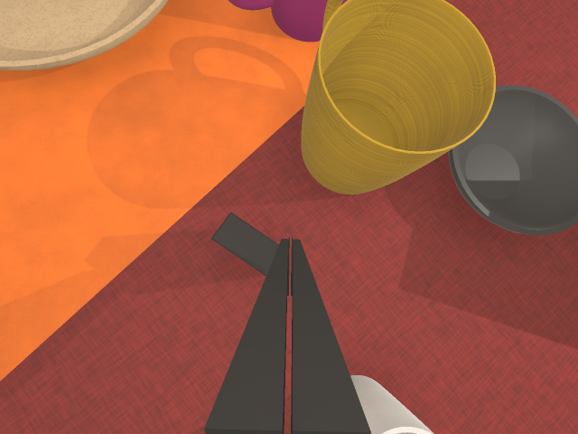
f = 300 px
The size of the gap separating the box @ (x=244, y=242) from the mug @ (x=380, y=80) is 6 centimeters.
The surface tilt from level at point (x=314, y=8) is 85 deg.
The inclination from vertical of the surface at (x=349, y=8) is 1 deg.
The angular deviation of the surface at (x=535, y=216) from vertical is 44 deg.
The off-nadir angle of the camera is 11 deg.
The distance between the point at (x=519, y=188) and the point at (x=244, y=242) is 25 centimeters.
